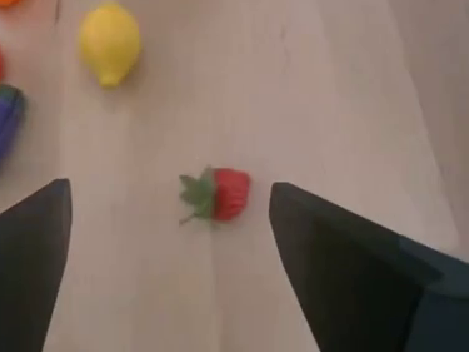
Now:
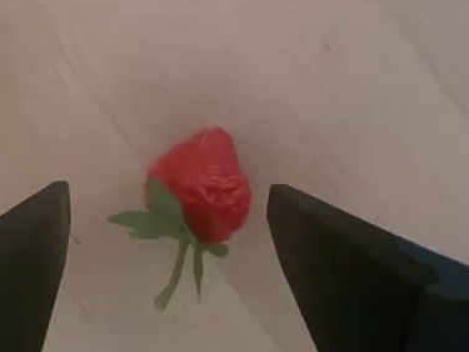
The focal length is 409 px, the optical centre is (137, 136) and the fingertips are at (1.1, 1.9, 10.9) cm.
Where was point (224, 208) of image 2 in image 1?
[233, 204]
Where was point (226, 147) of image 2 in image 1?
[245, 182]
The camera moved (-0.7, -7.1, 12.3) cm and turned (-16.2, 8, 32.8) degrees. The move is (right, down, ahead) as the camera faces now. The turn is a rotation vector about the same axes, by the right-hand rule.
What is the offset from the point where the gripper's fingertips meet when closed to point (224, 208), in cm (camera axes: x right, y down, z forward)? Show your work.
Match in image 1: (233, 204)
Lens distortion: small
Corrected for the turn = (233, 204) rotated by (16.2, -8, -32.8) degrees = (166, 47)
Shift in y = 47 − 208 = -161 px
Pixels from centre = 47 − 136 = -89 px
Depth = (focal length × move down − pixels from centre × move ahead) ÷ shift = (409 × (-7.1) − (-89) × 12.3) ÷ (-161) = (-2903.9 − (-1094.7)) ÷ (-161) = -1809.2 ÷ (-161) = 11.2 cm
Right of the camera = (x − centre x) × depth ÷ focal length = (224 − 137) × 11.2 ÷ 409 = 2.4 cm
Down from the camera = (y − centre y) × depth ÷ focal length = (208 − 136) × 11.2 ÷ 409 = 2.0 cm
From the fingertips = (right, down, depth) − fingertips = (2.4, 2.0, 11.2) − (1.1, 1.9, 10.9) = (1.3, 0.1, 0.3) cm
Between the fingers? yes
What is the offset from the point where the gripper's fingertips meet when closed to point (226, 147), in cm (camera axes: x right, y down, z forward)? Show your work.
Match in image 1: (245, 182)
Lens distortion: small
Corrected for the turn = (245, 182) rotated by (16.2, -8, -32.8) degrees = (165, 22)
Shift in y = 22 − 147 = -125 px
Pixels from centre = 22 − 136 = -114 px
Depth = (focal length × move down − pixels from centre × move ahead) ÷ shift = (409 × (-7.1) − (-114) × 12.3) ÷ (-125) = (-2903.9 − (-1402.2)) ÷ (-125) = -1501.7 ÷ (-125) = 12.0 cm
Right of the camera = (x − centre x) × depth ÷ focal length = (226 − 137) × 12.0 ÷ 409 = 2.6 cm
Down from the camera = (y − centre y) × depth ÷ focal length = (147 − 136) × 12.0 ÷ 409 = 0.3 cm
From the fingertips = (right, down, depth) − fingertips = (2.6, 0.3, 12.0) − (1.1, 1.9, 10.9) = (1.5, -1.6, 1.1) cm
Between the fingers? no
